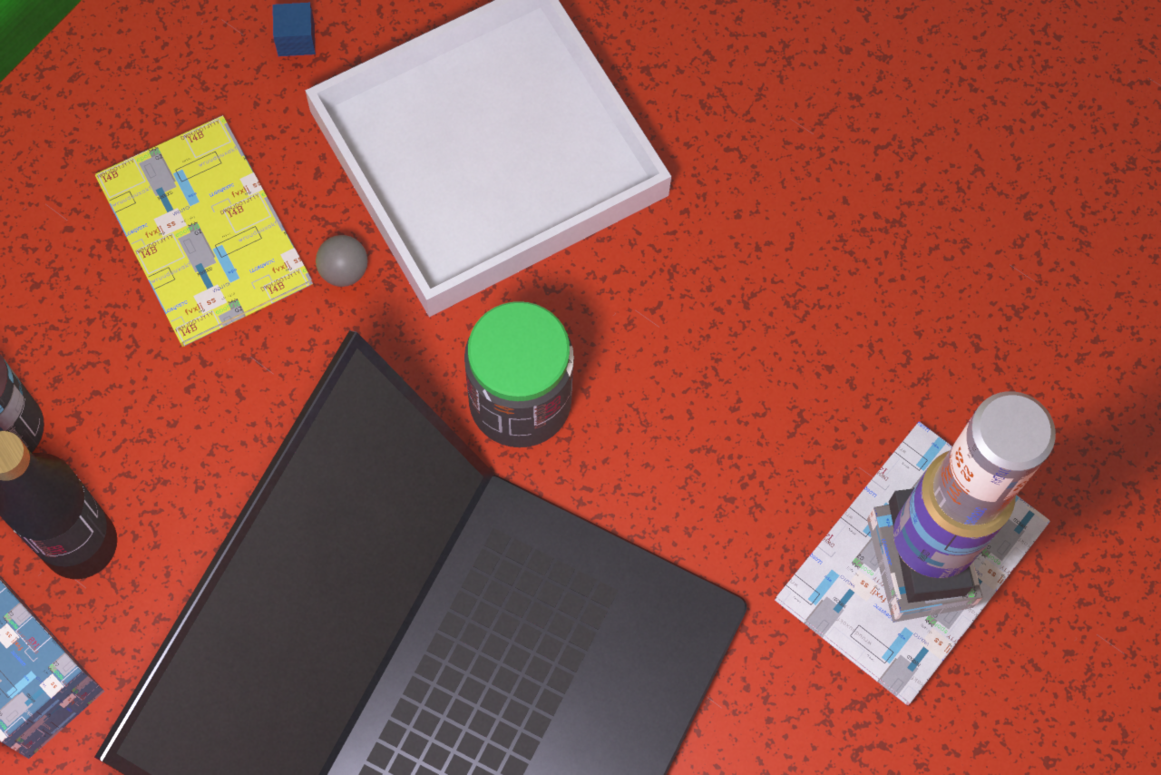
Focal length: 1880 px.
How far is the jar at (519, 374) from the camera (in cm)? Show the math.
Real size ~ 8.1 cm
Edge pixels: (466, 374), (572, 374)
Apparent size = 572 - 466 = 106 px
Distance from the camera = focal length * real size / apparent size = 1880 * 8.1 / 106 = 143.7 cm
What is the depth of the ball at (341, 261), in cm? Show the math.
Real size ~ 4.2 cm
Edge pixels: (341, 235), (341, 286)
Apparent size = 286 - 235 = 51 px
Distance from the camera = focal length * real size / apparent size = 1880 * 4.2 / 51 = 154.8 cm
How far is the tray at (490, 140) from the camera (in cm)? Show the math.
Real size ~ 23.5 cm
Edge pixels: (365, 204), (609, 81)
Apparent size = sqrt((609 - 365)**2 + (204 - 81)**2) = 273 px
Distance from the camera = focal length * real size / apparent size = 1880 * 23.5 / 273 = 161.8 cm
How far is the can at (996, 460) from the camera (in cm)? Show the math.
Real size ~ 5.1 cm
Edge pixels: (962, 433), (1024, 483)
Apparent size = sqrt((1024 - 962)**2 + (483 - 433)**2) = 80 px
Distance from the camera = focal length * real size / apparent size = 1880 * 5.1 / 80 = 119.8 cm
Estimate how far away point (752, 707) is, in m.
1.459
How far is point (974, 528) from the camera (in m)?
1.305
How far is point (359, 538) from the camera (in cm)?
139.7
